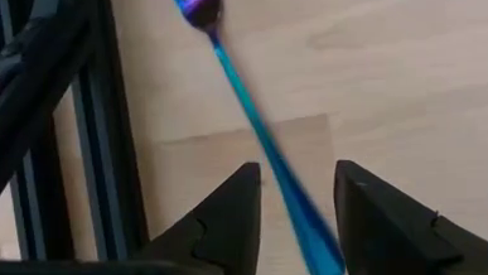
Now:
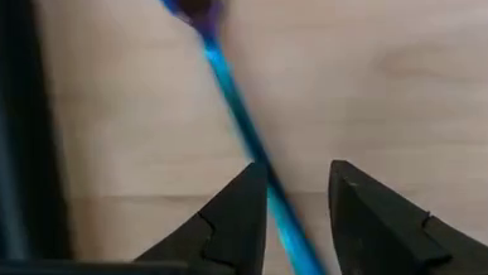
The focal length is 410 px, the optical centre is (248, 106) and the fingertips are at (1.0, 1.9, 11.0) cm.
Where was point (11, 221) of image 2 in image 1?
[107, 173]
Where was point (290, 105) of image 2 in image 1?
[264, 74]
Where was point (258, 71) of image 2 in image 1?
[244, 56]
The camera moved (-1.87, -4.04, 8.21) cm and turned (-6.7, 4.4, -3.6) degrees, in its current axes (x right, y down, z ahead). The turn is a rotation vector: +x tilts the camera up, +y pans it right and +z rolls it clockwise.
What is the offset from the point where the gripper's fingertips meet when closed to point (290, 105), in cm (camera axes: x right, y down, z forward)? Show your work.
Same point in image 1: (264, 74)
Lens distortion: small
Corrected for the turn = (264, 74) rotated by (6.7, -4.4, 3.6) degrees = (236, 25)
Shift in y = 25 − 105 = -80 px
Pixels from centre = 25 − 106 = -81 px
Depth = (focal length × move down − pixels from centre × move ahead) ÷ shift = (410 × (-4.04) − (-81) × 8.21) ÷ (-80) = (-1656.4 − (-665.01)) ÷ (-80) = -991.39 ÷ (-80) = 12.4 cm
Right of the camera = (x − centre x) × depth ÷ focal length = (290 − 248) × 12.4 ÷ 410 = 1.3 cm
Down from the camera = (y − centre y) × depth ÷ focal length = (105 − 106) × 12.4 ÷ 410 = 0.0 cm
From the fingertips = (right, down, depth) − fingertips = (1.3, 0.0, 12.4) − (1.0, 1.9, 11.0) = (0.3, -1.9, 1.4) cm
Would closing now pinch that exact spot? no
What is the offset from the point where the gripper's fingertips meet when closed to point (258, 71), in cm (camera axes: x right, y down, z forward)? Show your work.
Same point in image 1: (244, 56)
Lens distortion: small
Corrected for the turn = (244, 56) rotated by (6.7, -4.4, 3.6) degrees = (217, 5)
Shift in y = 5 − 71 = -66 px
Pixels from centre = 5 − 106 = -101 px
Depth = (focal length × move down − pixels from centre × move ahead) ÷ shift = (410 × (-4.04) − (-101) × 8.21) ÷ (-66) = (-1656.4 − (-829.21)) ÷ (-66) = -827.19 ÷ (-66) = 12.5 cm
Right of the camera = (x − centre x) × depth ÷ focal length = (258 − 248) × 12.5 ÷ 410 = 0.3 cm
Down from the camera = (y − centre y) × depth ÷ focal length = (71 − 106) × 12.5 ÷ 410 = -1.1 cm
From the fingertips = (right, down, depth) − fingertips = (0.3, -1.1, 12.5) − (1.0, 1.9, 11.0) = (-0.7, -3.0, 1.5) cm
Would closing now pinch that exact spot? no
